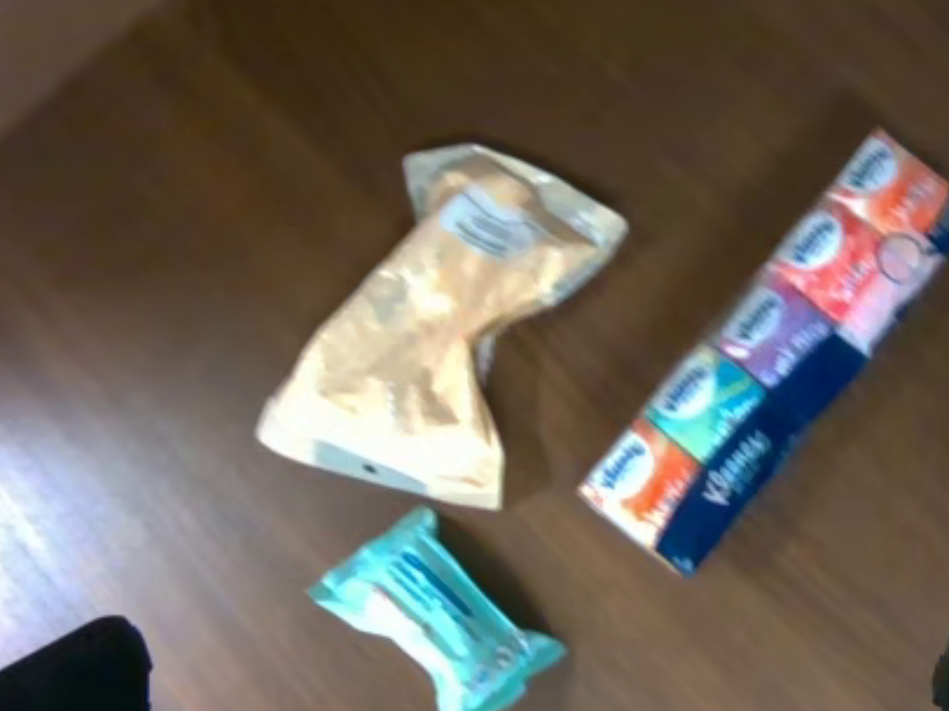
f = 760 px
Prompt: Judging by the camera view, is the tan pouch within 0.2 m of the gripper's fingertips, straight-line? Yes or no?
Response: No.

Prompt: In the photo, does the teal packet need to be moved right or left to come in line with the stationary gripper?
Response: Right.

Prompt: Determine whether the teal packet is down or up from the tan pouch in the image.
Response: Down.

